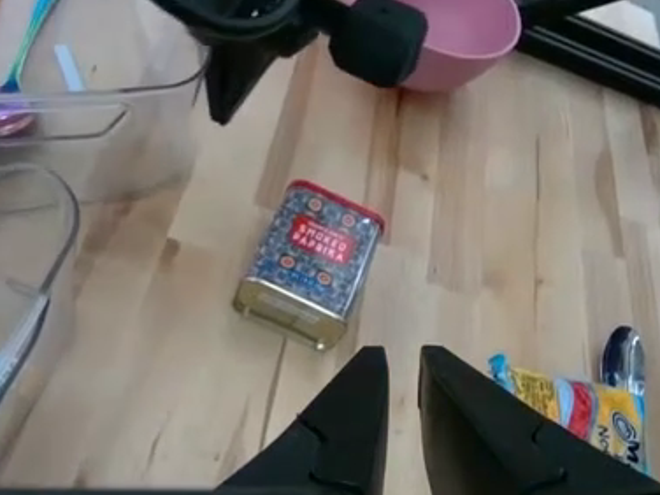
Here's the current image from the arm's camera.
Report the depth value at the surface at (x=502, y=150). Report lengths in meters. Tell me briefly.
Along the camera's viewing axis, the surface at (x=502, y=150) is 0.491 meters out.
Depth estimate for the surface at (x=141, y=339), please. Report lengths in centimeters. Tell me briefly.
Relative to the camera, the surface at (x=141, y=339) sits at a depth of 32.2 centimeters.
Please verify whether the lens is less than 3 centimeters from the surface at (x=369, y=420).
nope
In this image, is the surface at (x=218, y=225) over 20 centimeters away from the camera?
yep
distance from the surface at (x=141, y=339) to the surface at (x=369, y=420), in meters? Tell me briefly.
The distance of the surface at (x=141, y=339) from the surface at (x=369, y=420) is about 0.274 meters.
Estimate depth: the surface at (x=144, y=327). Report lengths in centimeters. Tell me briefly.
Looking through the camera, the surface at (x=144, y=327) is about 32.6 centimeters away.
